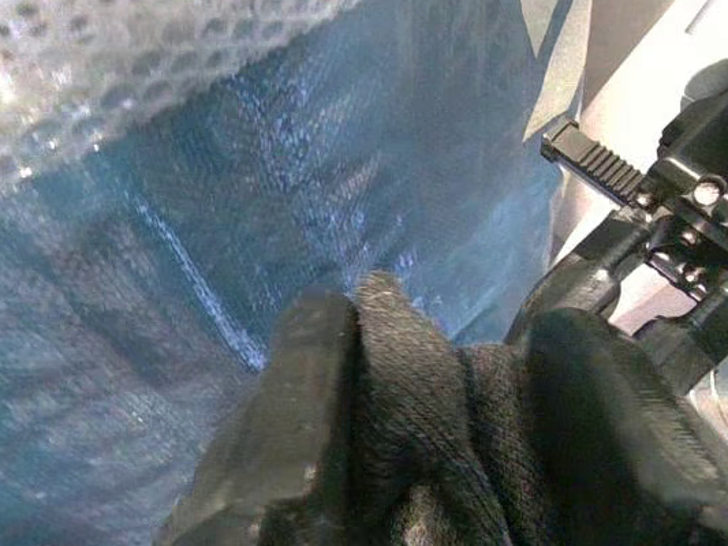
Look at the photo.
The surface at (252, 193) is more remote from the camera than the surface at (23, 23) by 91 millimeters.
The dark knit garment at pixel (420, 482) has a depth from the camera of 77 millimeters.
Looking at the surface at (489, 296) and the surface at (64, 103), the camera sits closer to the surface at (64, 103).
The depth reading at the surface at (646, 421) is 61 millimeters.
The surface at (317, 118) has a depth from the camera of 204 millimeters.
